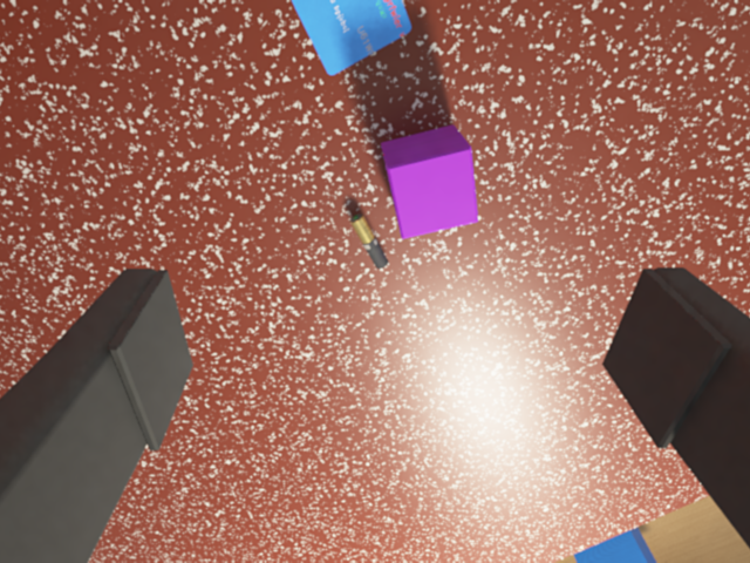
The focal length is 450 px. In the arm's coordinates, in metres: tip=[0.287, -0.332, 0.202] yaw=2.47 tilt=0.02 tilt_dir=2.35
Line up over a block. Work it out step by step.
Block: at (431, 181)
Going straight down, the gripper lands at: (358, 87)
Gap right in the picture ≈ 0.041 m
Gap up in the picture ≈ -0.042 m
Picture right, in the arm's axes = (cos(yaw), sin(yaw)) = (cos(2.47), sin(2.47)) = (-0.783, 0.622)
Picture up, in the arm's axes = (-sin(yaw), cos(yaw)) = (-0.622, -0.783)
Move = gap right × picture right + gap up × picture up = 0.041 × (-0.783, 0.622) + (-0.042) × (-0.622, -0.783) = (-0.006, 0.058) m
Target = tip + move = (0.287, -0.332) + (-0.006, 0.058) = (0.281, -0.274) m
Distance to move = √((-0.006)² + 0.058²) = 0.058 m
Lined up already (within 0.02 m)? 0.058 ≥ 0.02, so no
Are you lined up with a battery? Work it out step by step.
Battery: at (369, 241)
Going straight down, the gripper lands at: (358, 87)
Gap right in the picture ≈ 0.008 m
Gap up in the picture ≈ -0.101 m
Picture right, in the arm's axes = (cos(yaw), sin(yaw)) = (cos(2.47), sin(2.47)) = (-0.783, 0.622)
Picture up, in the arm's axes = (-sin(yaw), cos(yaw)) = (-0.622, -0.783)
Move = gap right × picture right + gap up × picture up = 0.008 × (-0.783, 0.622) + (-0.101) × (-0.622, -0.783) = (0.057, 0.084) m
Target = tip + move = (0.287, -0.332) + (0.057, 0.084) = (0.344, -0.248) m
Distance to move = √(0.057² + 0.084²) = 0.102 m
Lined up (within 0.02 m)? 0.102 ≥ 0.02, so no
